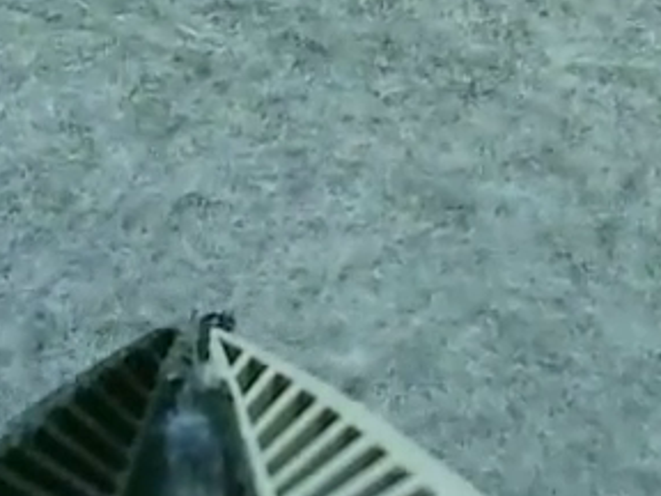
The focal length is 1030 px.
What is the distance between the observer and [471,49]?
0.201 meters

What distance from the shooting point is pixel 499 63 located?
7.88 inches

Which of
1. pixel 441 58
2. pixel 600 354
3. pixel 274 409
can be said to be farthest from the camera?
pixel 441 58

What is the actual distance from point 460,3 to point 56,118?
0.083 metres

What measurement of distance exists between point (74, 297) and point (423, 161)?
0.068 metres

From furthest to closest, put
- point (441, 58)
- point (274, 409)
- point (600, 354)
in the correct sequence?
point (441, 58) → point (600, 354) → point (274, 409)

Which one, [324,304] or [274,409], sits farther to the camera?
[324,304]

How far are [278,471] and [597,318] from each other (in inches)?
3.65

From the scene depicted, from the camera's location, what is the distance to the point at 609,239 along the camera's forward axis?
185mm

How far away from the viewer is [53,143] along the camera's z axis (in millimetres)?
196

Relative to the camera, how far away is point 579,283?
18.2 centimetres

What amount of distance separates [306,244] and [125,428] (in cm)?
8.2

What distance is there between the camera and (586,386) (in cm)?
17.6

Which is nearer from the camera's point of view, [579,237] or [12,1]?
[579,237]

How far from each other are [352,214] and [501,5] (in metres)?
0.054

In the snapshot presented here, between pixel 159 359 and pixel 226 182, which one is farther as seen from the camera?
pixel 226 182

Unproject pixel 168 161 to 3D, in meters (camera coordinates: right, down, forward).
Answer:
(-0.031, -0.016, 0.194)

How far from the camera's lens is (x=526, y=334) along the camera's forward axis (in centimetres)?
17.9

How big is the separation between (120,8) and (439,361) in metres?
0.097

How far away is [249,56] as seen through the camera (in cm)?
20.2

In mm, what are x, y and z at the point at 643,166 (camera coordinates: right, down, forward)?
(56, -15, 191)

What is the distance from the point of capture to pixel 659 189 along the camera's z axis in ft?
0.619

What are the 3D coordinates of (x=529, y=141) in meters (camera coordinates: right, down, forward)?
(0.037, -0.020, 0.193)
